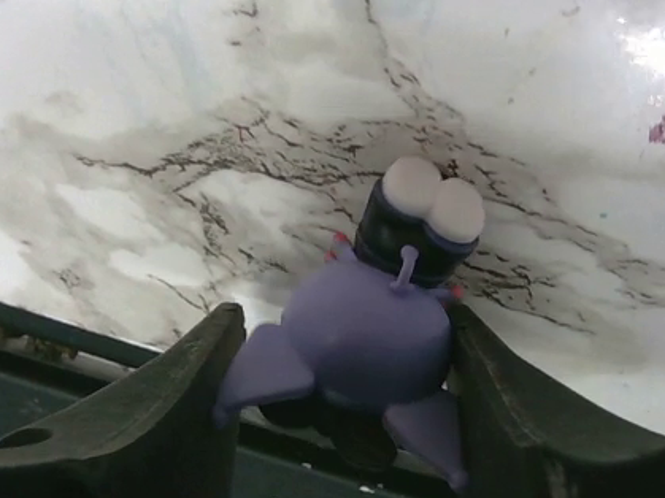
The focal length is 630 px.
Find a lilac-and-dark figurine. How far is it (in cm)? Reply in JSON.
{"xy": [359, 344], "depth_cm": 11.9}
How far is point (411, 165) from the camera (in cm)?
12.2
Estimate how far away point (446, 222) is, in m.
0.119
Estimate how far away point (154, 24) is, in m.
0.121
